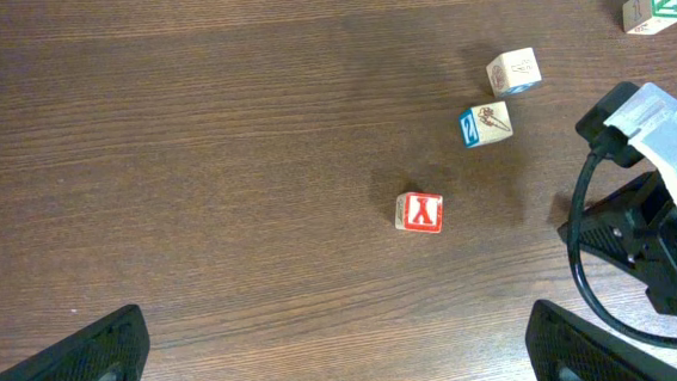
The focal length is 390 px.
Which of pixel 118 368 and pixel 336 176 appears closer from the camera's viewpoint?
pixel 118 368

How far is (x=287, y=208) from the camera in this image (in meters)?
0.336

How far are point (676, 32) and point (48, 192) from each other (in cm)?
60.1

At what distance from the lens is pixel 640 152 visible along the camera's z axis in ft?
0.736

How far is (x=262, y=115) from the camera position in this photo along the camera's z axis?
13.44 inches

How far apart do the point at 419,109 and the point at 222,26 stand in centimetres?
19.2

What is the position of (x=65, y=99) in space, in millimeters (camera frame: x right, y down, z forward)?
(-236, -78, 331)

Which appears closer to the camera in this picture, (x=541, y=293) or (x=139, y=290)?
(x=139, y=290)

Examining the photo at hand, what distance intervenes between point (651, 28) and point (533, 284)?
268 millimetres

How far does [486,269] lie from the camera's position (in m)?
0.343

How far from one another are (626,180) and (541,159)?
3.36 inches

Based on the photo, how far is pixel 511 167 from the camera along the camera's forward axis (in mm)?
353

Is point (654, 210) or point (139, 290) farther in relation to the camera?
point (139, 290)

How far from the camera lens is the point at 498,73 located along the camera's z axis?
340mm

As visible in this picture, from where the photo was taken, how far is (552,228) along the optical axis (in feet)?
1.151

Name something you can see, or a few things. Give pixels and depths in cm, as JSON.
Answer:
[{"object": "green-framed cube", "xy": [652, 8], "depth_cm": 34.3}]

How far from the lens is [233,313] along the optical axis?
0.325 m

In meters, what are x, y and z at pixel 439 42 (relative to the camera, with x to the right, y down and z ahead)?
(0.095, -0.138, 0.359)
